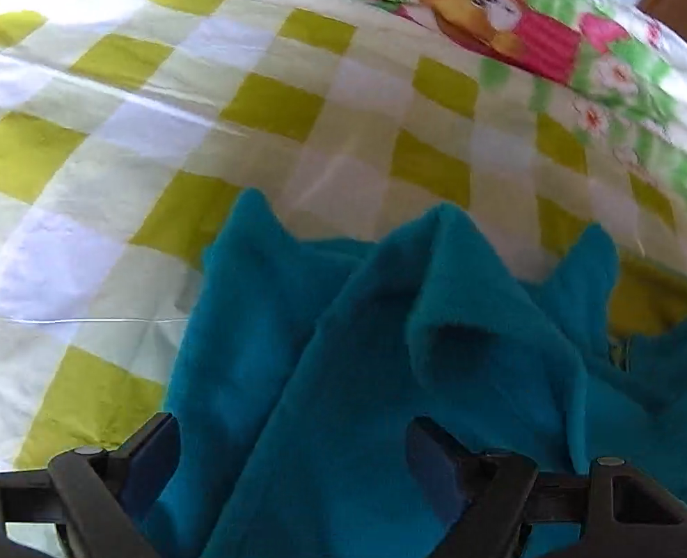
between the surface at (129, 314) and the surface at (544, 97) which is further from camera
Answer:
It would be the surface at (544, 97).
From the viewpoint of this shot, is the surface at (390, 435) under 450 millimeters away?
Answer:
yep
Please compute the straight-line distance between the surface at (278, 469) and the surface at (544, 97).
Answer:
401 millimeters
